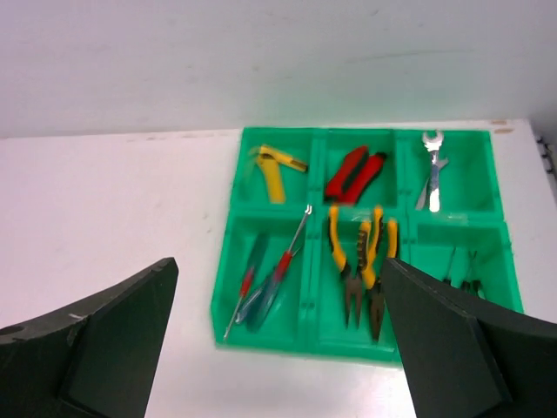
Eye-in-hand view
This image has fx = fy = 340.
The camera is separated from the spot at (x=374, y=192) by 539 millimetres.
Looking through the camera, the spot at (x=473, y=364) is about 79 millimetres away.
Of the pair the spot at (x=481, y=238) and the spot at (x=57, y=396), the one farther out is the spot at (x=481, y=238).
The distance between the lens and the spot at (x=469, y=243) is 469 millimetres.
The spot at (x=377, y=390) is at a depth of 426 millimetres.
